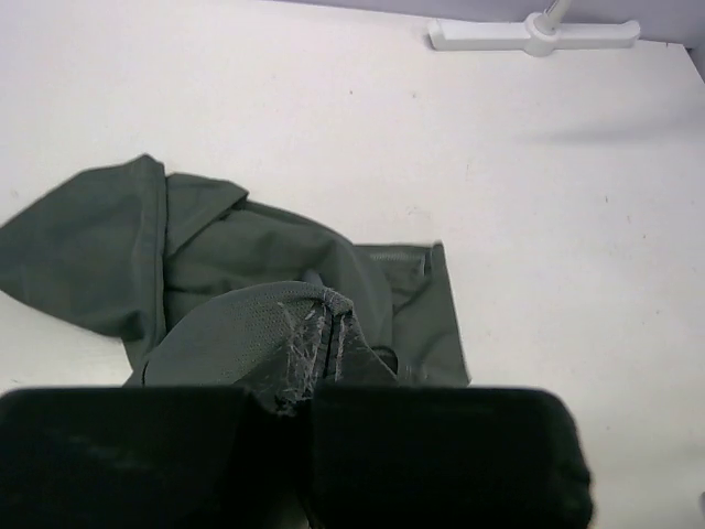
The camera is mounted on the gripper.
Pick the farther one: point (15, 162) or point (693, 392).
1: point (15, 162)
2: point (693, 392)
2
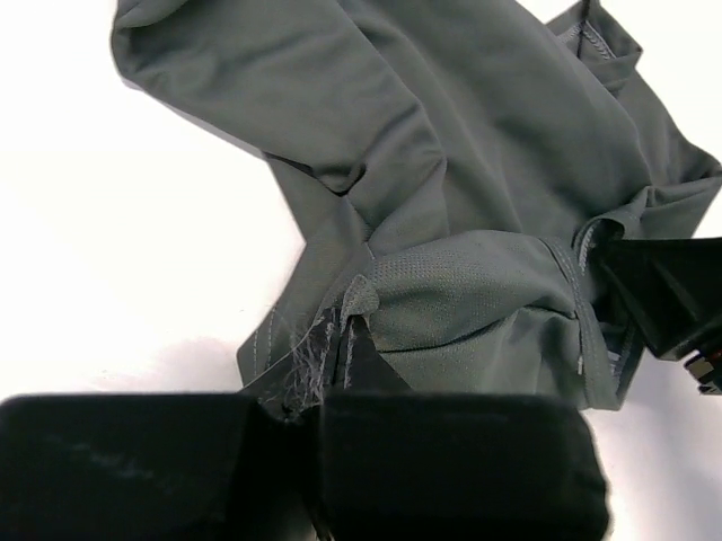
Pick the farther one: point (598, 95) or point (75, 269).
1: point (598, 95)
2: point (75, 269)
1
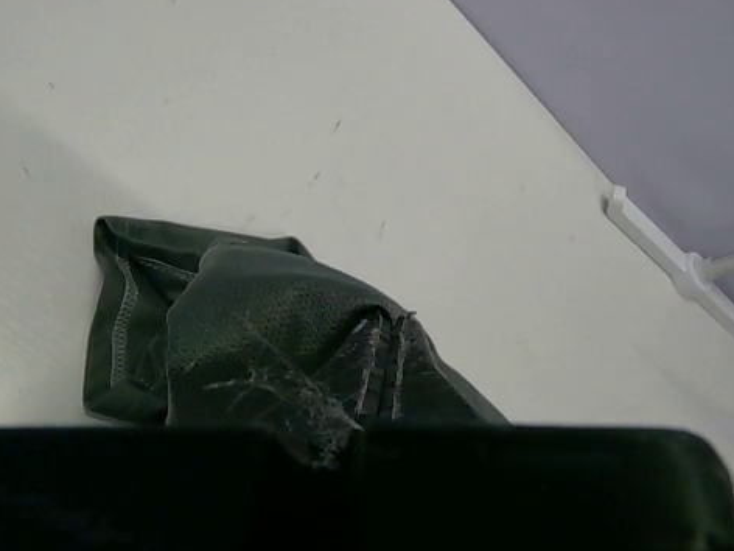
Pick the farther one: point (649, 179) or point (442, 201).
1: point (649, 179)
2: point (442, 201)
1
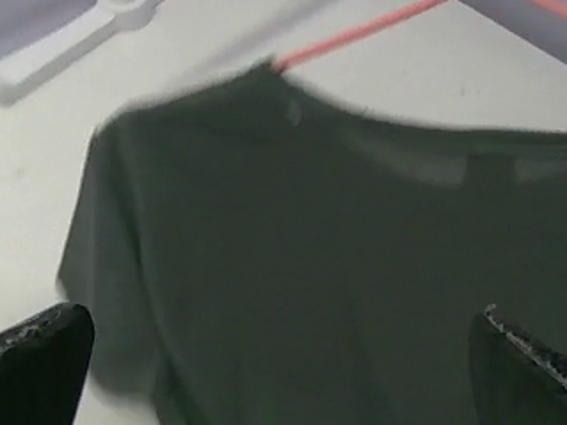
Pick the farther one: point (244, 40) or point (70, 205).
1: point (70, 205)
2: point (244, 40)
2
